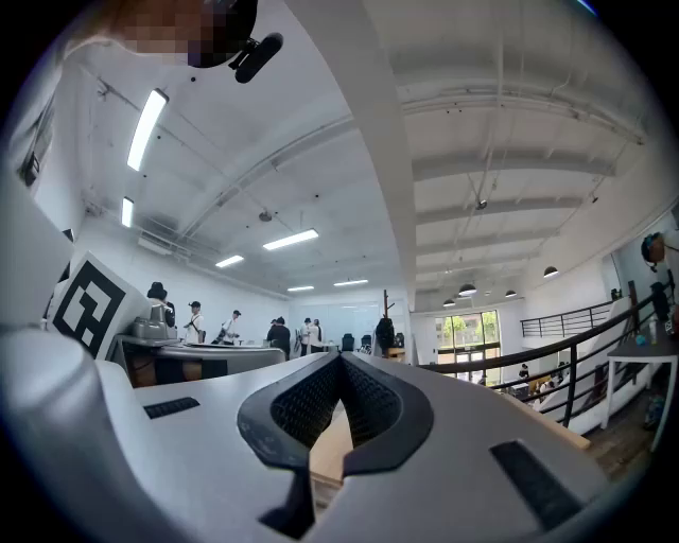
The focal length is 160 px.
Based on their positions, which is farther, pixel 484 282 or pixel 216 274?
pixel 484 282

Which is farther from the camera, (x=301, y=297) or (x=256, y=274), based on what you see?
(x=301, y=297)

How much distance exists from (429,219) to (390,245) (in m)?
1.364

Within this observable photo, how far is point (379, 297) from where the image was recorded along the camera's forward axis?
5717 millimetres

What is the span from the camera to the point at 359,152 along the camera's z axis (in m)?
1.918

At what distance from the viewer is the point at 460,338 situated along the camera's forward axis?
537.5 centimetres

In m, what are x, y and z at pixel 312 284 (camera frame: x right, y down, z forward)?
(-1.166, 0.505, 6.506)

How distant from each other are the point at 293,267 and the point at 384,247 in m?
3.287

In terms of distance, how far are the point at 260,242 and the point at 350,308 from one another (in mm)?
3799

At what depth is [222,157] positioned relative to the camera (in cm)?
162.9

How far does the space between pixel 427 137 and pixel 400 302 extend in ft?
17.029

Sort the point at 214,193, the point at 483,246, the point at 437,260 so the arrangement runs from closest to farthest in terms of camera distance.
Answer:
the point at 214,193
the point at 483,246
the point at 437,260

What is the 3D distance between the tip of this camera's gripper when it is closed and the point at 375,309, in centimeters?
582.5

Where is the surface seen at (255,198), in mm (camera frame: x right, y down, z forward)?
(-1495, -1292, 2450)

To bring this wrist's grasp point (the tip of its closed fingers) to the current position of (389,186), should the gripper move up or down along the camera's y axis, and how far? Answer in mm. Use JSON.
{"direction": "up", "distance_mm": 581}

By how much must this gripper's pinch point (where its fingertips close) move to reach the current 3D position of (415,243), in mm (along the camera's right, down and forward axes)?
(759, -347, 1399)

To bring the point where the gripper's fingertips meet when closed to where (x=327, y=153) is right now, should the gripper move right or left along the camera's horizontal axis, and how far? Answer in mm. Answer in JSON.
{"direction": "left", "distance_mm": 180}

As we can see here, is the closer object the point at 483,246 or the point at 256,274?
the point at 483,246

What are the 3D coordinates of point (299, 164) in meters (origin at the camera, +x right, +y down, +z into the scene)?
(-0.608, -1.601, 2.067)

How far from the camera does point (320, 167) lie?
2.129m

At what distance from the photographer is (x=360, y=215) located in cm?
324.4

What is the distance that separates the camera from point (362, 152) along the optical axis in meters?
1.919

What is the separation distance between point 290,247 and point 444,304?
6259mm

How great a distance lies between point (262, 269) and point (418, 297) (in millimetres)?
6490

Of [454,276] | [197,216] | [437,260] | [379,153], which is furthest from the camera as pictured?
[454,276]

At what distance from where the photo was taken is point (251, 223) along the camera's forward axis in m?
3.230

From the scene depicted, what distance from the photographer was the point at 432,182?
2.388m
